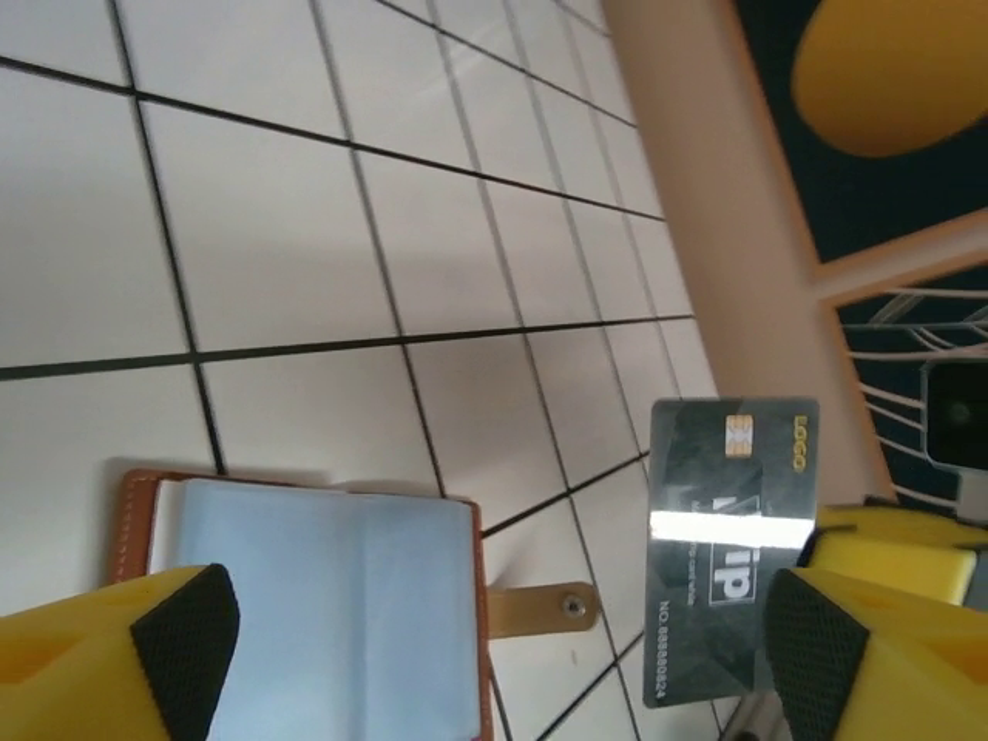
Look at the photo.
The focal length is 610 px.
Q: Output the position of the grey VIP credit card relative to the camera: x, y, z in centimeters, axes x right, y down, z forward.
A: (6.6, 3.5, 16.7)
